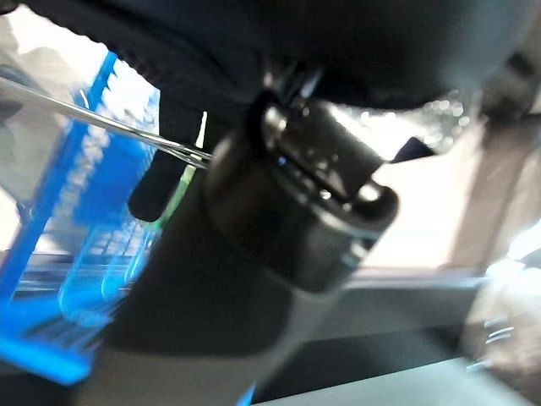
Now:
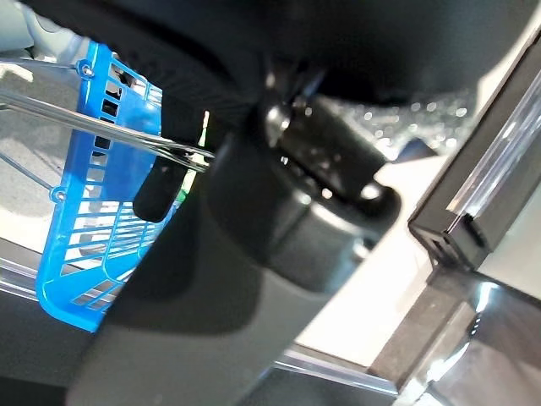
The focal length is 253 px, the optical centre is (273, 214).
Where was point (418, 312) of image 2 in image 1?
[483, 195]
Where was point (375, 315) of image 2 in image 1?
[428, 214]
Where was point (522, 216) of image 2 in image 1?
out of view
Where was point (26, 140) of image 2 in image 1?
out of view
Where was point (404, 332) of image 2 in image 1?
[472, 224]
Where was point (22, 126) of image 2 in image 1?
out of view
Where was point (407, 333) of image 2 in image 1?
[476, 224]
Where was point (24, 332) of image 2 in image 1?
out of view
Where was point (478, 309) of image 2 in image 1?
out of view
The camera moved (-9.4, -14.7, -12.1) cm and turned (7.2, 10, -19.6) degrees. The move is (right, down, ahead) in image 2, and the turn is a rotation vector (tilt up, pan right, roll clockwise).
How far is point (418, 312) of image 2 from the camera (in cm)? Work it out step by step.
Same point in image 1: (483, 195)
Lens distortion: small
With the camera's turn undone = (483, 195) rotated by (-7.2, -10, 19.6) degrees = (410, 284)
Parallax in y = 284 − 312 = -28 px
Pixels from centre = 284 − 214 = 70 px
Depth = (focal length × move down − pixels from centre × move ahead) ÷ parallax = (253 × (-14.7) − 70 × (-12.1)) ÷ (-28) = (-3719.1 − (-847)) ÷ (-28) = -2872.1 ÷ (-28) = 102.6 cm
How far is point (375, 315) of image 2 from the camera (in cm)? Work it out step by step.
Same point in image 1: (428, 214)
Lens distortion: small
With the camera's turn undone = (428, 214) rotated by (-7.2, -10, 19.6) degrees = (362, 286)
Parallax in y = 286 − 315 = -29 px
Pixels from centre = 286 − 214 = 72 px
Depth = (focal length × move down − pixels from centre × move ahead) ÷ parallax = (253 × (-14.7) − 72 × (-12.1)) ÷ (-29) = (-3719.1 − (-871.2)) ÷ (-29) = -2847.9 ÷ (-29) = 98.2 cm
